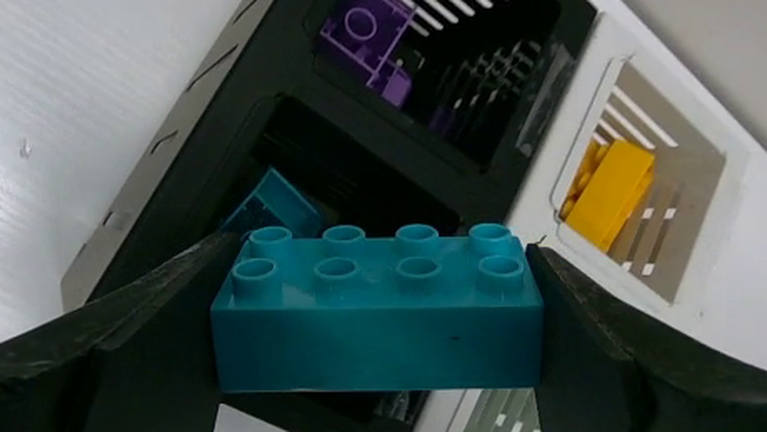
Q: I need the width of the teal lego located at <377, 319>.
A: 0.032 m
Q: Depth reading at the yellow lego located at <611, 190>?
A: 0.296 m
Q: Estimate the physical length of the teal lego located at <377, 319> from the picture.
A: 0.062 m
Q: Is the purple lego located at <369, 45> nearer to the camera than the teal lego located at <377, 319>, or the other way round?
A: the teal lego
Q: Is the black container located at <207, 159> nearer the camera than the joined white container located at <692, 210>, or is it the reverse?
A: the black container
